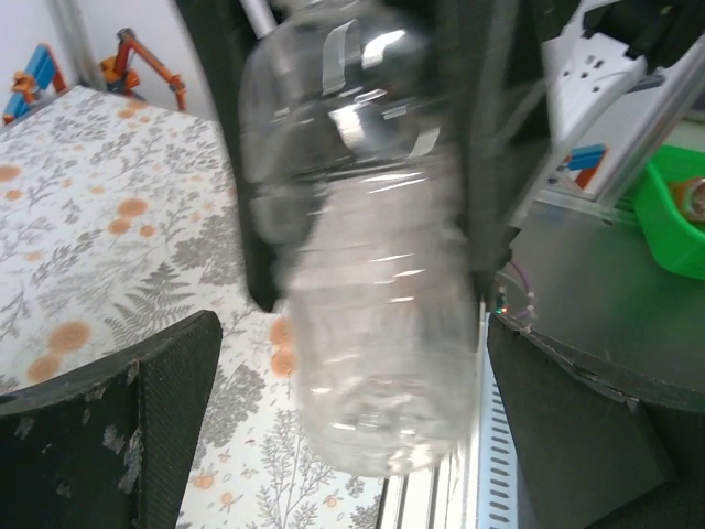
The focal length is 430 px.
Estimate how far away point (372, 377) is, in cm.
11.0
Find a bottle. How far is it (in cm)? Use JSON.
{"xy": [348, 153], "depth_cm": 10.4}
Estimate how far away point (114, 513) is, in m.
0.08
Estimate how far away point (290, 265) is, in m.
0.12
